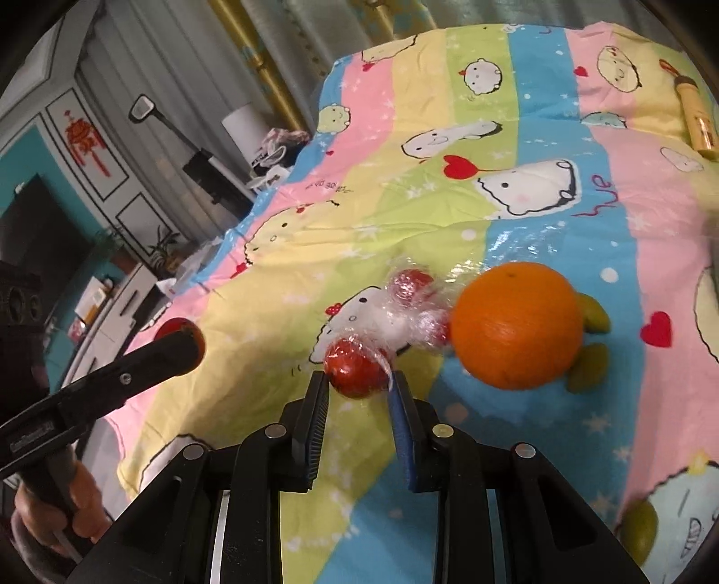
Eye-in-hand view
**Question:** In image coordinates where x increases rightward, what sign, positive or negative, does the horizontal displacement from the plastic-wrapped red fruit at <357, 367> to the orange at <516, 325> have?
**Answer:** positive

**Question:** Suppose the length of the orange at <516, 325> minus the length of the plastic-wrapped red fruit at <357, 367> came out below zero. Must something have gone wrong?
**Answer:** yes

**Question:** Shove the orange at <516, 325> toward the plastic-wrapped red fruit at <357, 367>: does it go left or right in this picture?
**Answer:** left

